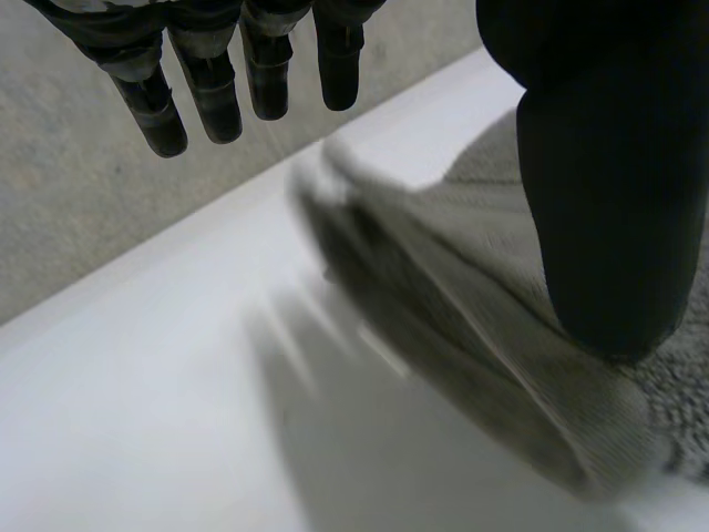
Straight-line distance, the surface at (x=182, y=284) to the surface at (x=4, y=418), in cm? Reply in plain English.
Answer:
The distance from the surface at (x=182, y=284) to the surface at (x=4, y=418) is 18.3 centimeters.
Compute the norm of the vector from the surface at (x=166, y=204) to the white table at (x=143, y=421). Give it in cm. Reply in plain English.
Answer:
The 3D distance between the surface at (x=166, y=204) and the white table at (x=143, y=421) comes to 39.0 centimeters.
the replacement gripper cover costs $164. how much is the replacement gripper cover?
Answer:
it costs $164.
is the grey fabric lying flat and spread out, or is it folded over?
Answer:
it's folded over, with layers showing along its edge.
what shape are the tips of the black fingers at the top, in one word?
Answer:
rounded
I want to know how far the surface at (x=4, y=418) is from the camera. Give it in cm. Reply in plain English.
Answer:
The surface at (x=4, y=418) lies at roughly 36.7 centimeters from the camera.
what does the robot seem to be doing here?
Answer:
it seems to be handling some grey fabric over a white surface.
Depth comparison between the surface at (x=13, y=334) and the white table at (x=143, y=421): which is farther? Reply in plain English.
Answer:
Of the pair the surface at (x=13, y=334) and the white table at (x=143, y=421), the one farther out is the surface at (x=13, y=334).
